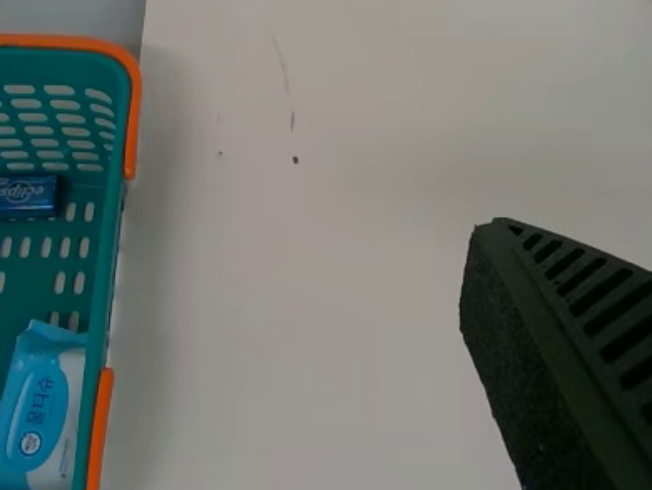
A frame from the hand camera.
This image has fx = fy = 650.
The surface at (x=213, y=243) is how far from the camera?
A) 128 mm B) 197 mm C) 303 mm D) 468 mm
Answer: D
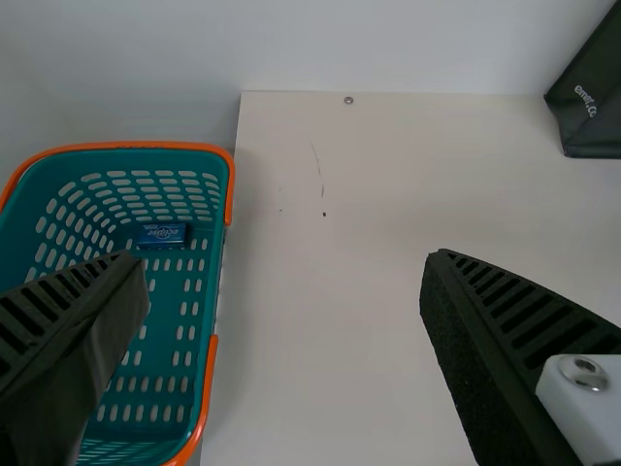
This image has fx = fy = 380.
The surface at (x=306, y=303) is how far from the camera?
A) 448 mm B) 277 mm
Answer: A
